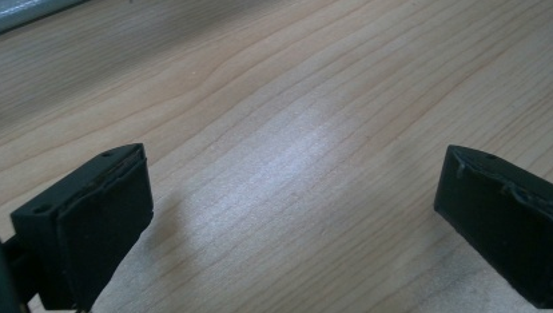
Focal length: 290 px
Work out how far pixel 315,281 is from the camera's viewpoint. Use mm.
96 mm
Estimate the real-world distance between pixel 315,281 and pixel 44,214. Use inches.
3.1 in
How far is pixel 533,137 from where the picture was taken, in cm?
12.4 cm
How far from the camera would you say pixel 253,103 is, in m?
0.126 m
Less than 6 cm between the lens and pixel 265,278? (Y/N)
N
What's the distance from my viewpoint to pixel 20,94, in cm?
12.3 cm
